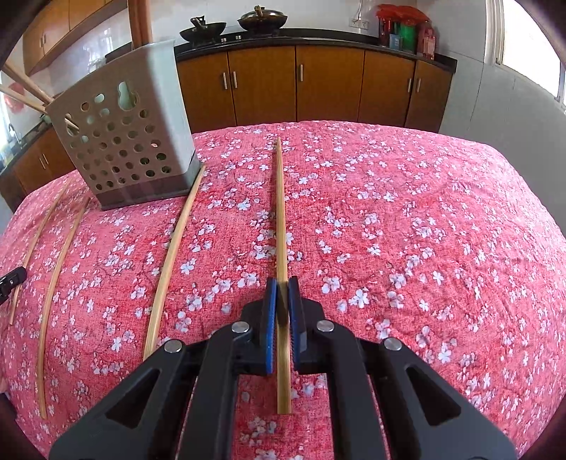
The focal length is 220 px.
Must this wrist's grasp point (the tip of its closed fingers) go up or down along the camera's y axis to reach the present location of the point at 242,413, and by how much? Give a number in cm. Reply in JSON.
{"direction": "down", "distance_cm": 5.8}

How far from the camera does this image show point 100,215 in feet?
0.601

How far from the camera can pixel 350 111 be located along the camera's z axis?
1.231 m

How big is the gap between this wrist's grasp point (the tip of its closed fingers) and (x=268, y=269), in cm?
1.8

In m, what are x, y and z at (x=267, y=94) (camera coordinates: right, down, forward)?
(-0.091, -0.806, 1.118)

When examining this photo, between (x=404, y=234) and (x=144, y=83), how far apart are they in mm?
228

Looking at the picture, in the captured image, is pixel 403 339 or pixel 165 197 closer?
pixel 403 339

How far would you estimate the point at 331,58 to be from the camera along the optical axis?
951 millimetres

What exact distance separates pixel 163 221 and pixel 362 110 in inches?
57.30

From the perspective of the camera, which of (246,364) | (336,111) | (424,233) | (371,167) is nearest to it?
(246,364)

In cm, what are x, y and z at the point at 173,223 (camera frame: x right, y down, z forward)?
(-9.2, -0.5, 16.8)

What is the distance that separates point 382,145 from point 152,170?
10.61 inches

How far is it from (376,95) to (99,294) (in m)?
1.563

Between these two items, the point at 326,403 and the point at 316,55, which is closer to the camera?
the point at 326,403

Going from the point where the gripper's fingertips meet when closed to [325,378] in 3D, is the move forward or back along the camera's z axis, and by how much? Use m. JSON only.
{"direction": "back", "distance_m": 0.036}

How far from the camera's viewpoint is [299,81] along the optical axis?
1.066 m

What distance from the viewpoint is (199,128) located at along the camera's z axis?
123.4 centimetres

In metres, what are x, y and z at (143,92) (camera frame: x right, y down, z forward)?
(-0.102, -0.101, 0.111)

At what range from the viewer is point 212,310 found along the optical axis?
0.121 metres

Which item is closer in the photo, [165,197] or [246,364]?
[246,364]

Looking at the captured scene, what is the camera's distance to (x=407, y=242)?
14.8 cm

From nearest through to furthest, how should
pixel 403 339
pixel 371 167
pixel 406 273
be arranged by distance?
pixel 403 339 → pixel 406 273 → pixel 371 167

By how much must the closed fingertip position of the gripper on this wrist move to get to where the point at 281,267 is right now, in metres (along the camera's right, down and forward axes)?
(-0.002, -0.013, 0.007)

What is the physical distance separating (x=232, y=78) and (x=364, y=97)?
824mm

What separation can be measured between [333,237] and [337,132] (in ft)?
0.608

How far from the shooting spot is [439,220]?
0.535ft

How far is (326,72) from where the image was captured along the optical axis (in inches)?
40.27
